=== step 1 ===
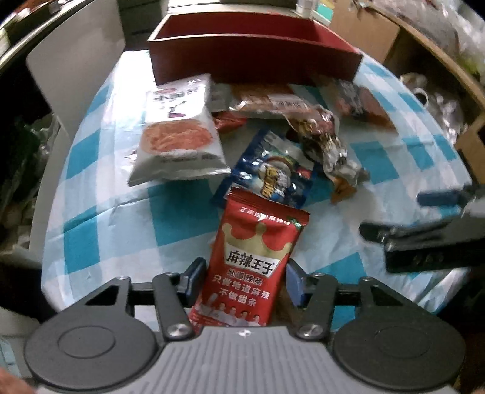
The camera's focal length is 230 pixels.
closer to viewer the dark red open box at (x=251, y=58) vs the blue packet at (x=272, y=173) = blue packet
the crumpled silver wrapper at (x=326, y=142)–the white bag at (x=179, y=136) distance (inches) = 5.4
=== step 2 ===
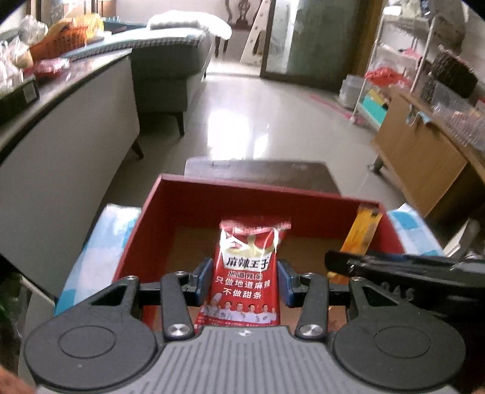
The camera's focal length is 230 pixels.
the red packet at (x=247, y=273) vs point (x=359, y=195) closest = red packet at (x=247, y=273)
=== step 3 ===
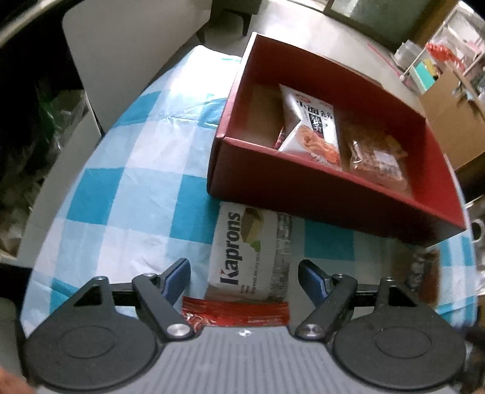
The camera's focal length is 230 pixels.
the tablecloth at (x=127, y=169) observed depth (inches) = 7.1
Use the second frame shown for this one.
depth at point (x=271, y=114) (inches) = 42.9
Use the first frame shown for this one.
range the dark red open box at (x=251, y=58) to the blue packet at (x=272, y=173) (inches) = 6.6
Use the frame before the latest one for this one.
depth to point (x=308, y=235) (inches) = 11.1
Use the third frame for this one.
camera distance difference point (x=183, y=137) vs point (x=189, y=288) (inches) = 1.8
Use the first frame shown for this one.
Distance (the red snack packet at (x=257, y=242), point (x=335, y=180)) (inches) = 4.0
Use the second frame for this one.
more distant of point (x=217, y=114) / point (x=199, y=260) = point (x=217, y=114)
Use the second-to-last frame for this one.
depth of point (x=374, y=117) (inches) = 36.6
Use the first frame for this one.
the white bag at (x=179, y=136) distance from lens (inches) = 6.0
